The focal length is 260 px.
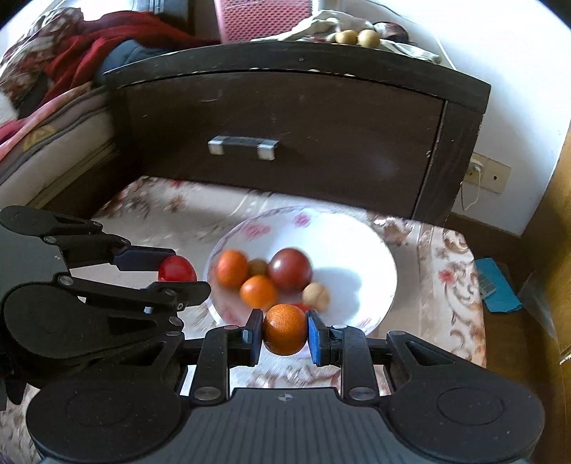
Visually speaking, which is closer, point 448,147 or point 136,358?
point 136,358

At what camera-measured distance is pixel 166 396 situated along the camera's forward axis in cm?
5.1

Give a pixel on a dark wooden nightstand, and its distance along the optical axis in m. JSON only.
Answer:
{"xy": [286, 143], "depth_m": 0.308}

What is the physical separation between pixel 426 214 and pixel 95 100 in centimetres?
57.6

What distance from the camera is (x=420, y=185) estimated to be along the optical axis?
0.936 ft

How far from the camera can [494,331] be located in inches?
20.27

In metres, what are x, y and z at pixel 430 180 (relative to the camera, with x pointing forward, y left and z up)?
(0.272, -0.170, 0.084)

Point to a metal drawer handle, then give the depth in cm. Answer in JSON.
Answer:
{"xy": [266, 151], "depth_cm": 30.6}

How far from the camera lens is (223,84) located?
275 millimetres

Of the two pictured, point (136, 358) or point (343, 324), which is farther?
point (343, 324)

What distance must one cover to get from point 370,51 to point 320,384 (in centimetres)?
31.8

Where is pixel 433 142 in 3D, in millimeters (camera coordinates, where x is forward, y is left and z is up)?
(244, -163, 121)

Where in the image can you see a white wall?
(500,71)

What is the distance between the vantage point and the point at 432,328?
228mm

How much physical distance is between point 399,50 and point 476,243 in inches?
26.46

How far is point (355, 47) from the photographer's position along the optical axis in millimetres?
201

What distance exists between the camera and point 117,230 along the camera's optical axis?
1.127 feet

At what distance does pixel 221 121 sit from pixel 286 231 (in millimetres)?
172

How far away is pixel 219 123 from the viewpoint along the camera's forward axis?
12.41 inches

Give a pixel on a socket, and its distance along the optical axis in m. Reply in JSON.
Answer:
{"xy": [487, 173], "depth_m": 0.552}

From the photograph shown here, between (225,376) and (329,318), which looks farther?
(329,318)
